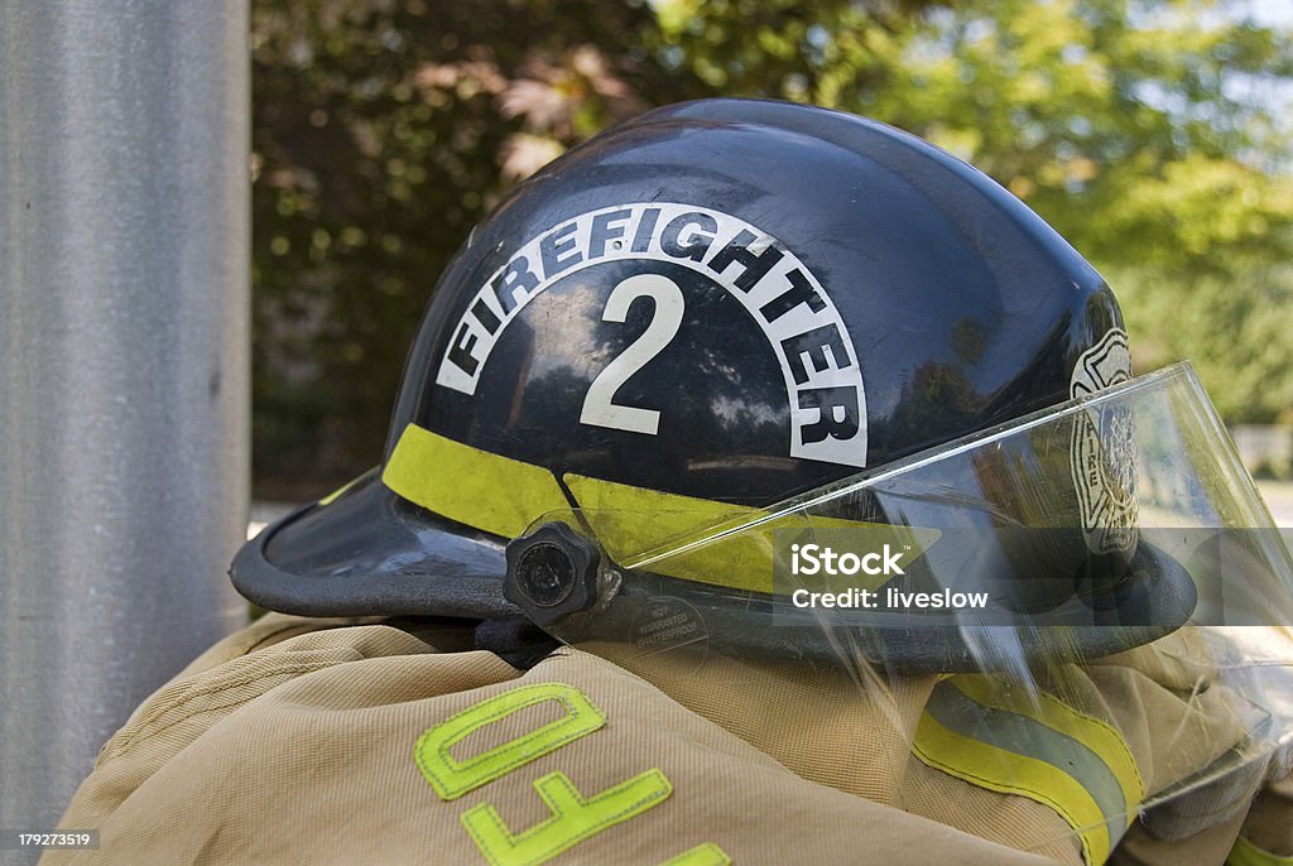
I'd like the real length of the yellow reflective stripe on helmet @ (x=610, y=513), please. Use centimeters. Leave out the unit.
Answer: 19.5
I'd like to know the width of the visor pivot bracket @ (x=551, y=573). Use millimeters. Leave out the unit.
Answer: 33
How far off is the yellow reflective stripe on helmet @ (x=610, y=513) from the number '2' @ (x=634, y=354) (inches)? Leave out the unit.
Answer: 3.0
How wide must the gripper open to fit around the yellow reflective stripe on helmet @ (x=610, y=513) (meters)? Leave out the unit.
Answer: 0.025
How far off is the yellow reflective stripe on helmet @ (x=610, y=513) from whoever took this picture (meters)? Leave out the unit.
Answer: 0.680
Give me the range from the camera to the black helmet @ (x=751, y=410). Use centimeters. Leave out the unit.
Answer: 71.7
